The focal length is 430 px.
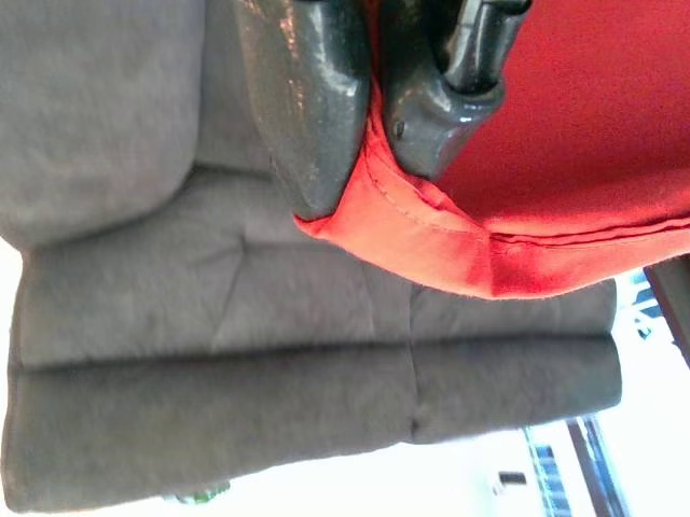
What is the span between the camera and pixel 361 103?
5.8 cm

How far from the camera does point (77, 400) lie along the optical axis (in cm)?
62.7

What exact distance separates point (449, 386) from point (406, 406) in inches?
4.19

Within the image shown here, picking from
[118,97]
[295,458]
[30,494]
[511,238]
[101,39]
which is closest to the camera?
[511,238]

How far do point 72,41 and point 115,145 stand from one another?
0.150 metres

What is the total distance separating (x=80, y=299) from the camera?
0.643 m

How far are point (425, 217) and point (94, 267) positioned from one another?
704 mm

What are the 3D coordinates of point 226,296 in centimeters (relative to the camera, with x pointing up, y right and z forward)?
(-6.9, -20.9, 74.6)

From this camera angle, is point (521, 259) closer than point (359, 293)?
Yes

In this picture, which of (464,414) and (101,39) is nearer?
(101,39)

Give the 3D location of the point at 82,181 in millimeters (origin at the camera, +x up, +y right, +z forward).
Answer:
(96, -333, 534)

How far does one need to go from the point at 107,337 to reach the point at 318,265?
0.374 meters

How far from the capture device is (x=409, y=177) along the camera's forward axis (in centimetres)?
6.5

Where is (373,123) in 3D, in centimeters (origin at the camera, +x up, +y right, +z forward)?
(1.9, 0.4, 6.1)

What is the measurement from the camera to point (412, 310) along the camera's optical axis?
93.8 cm

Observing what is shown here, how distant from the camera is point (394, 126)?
6.0 centimetres

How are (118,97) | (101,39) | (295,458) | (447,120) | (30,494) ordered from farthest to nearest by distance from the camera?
(295,458) > (30,494) > (118,97) > (101,39) > (447,120)

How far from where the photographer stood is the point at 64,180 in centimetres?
52.0

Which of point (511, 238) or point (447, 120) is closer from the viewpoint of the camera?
point (447, 120)

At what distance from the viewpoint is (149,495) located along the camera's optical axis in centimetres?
65.7

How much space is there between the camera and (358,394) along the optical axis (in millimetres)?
826

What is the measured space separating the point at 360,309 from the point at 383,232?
80.0 cm
